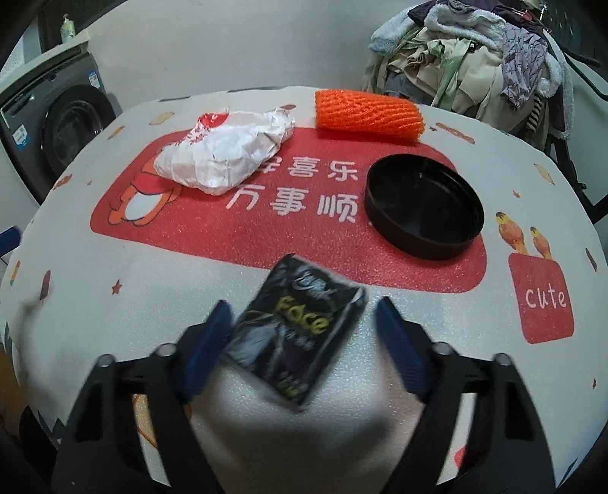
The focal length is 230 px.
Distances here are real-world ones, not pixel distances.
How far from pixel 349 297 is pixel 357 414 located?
0.197 ft

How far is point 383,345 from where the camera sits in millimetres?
109

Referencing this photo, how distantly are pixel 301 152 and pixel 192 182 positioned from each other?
0.10 meters

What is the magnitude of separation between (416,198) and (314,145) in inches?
4.42

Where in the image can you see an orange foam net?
[367, 112]

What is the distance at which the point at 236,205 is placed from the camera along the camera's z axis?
17.1 cm

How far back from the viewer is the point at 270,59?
752 mm

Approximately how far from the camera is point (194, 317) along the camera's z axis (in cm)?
12.1

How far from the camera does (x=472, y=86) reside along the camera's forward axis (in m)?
0.37

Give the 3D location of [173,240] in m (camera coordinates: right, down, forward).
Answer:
(-0.097, -0.002, 0.154)

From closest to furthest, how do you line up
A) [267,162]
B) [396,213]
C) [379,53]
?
[396,213] < [267,162] < [379,53]

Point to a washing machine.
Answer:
[57,114]

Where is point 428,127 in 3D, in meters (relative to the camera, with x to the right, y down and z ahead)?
(0.164, -0.153, 0.250)

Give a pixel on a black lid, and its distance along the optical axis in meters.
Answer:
(424, 207), 0.158 meters

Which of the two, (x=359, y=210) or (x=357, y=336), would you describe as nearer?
(x=357, y=336)

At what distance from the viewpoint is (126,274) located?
137 mm

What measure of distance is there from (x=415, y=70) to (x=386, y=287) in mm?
706

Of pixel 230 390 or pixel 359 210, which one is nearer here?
pixel 230 390

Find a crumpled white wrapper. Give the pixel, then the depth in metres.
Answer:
[228,152], 0.168 metres

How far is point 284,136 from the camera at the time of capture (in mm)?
200

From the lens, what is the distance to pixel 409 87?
0.54m
